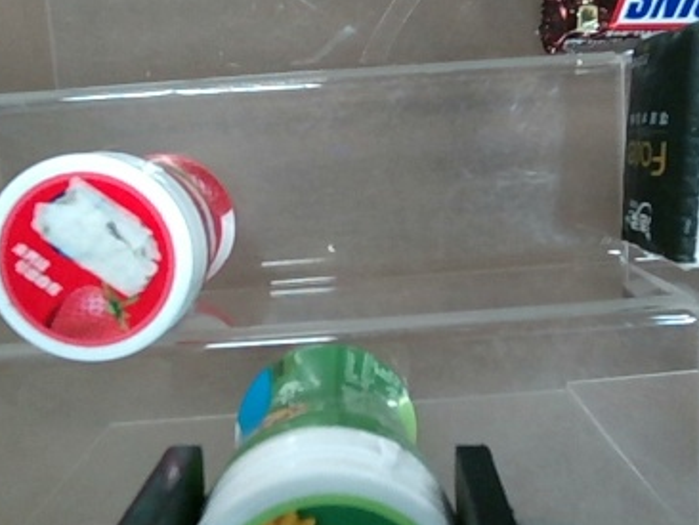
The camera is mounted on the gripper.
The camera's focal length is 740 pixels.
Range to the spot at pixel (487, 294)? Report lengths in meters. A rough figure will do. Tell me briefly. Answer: The depth of the spot at pixel (487, 294) is 0.32m.
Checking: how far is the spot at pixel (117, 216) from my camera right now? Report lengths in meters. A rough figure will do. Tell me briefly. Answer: Along the camera's viewing axis, the spot at pixel (117, 216) is 0.19m out.
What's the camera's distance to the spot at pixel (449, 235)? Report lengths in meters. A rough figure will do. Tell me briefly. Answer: The distance between the lens and the spot at pixel (449, 235) is 0.32m.
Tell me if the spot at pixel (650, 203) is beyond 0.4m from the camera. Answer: No
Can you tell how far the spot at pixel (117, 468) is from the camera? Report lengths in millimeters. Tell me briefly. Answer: The distance from the camera to the spot at pixel (117, 468) is 271mm.
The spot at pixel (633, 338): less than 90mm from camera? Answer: No
